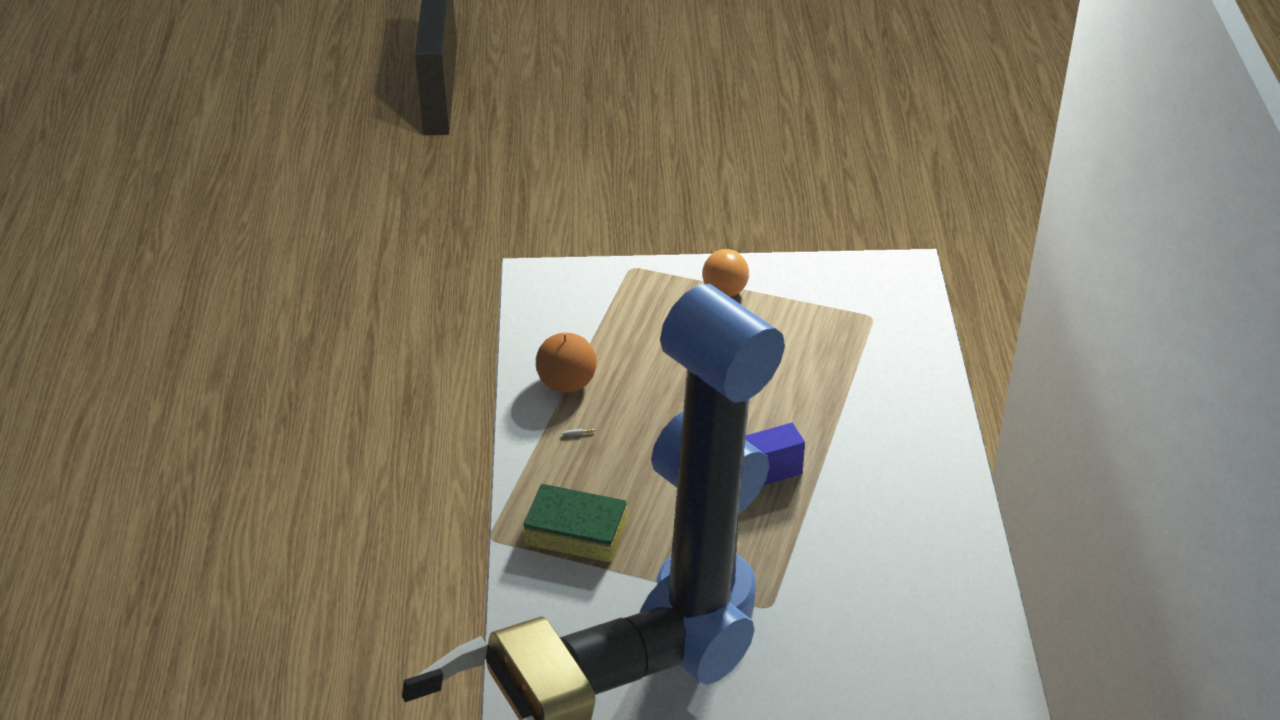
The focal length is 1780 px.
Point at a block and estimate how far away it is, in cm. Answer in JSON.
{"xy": [780, 451], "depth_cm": 187.2}
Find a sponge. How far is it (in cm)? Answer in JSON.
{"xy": [575, 522], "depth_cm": 181.4}
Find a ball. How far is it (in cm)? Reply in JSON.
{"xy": [726, 271], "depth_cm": 208.8}
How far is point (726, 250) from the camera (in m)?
2.11
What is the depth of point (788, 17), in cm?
424.0
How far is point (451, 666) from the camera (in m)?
1.57
